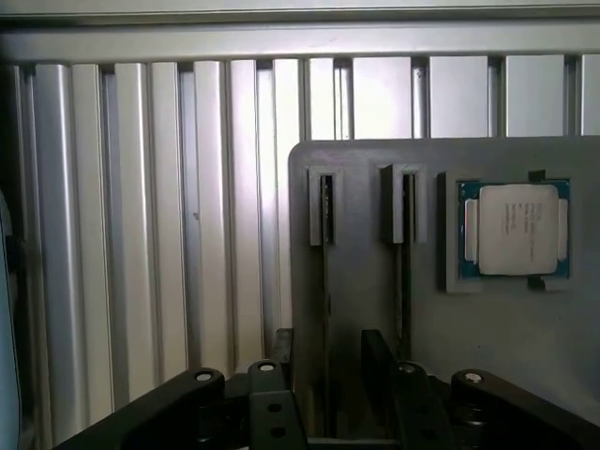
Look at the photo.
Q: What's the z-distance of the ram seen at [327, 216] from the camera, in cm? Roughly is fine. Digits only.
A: 17
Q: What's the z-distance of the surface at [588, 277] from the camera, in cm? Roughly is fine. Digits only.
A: 18
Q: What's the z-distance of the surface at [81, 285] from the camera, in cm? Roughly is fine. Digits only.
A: 19
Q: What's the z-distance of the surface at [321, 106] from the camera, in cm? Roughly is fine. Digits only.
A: 19
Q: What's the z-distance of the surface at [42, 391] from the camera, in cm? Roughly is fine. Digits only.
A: 19
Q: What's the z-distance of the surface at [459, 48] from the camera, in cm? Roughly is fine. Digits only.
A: 19
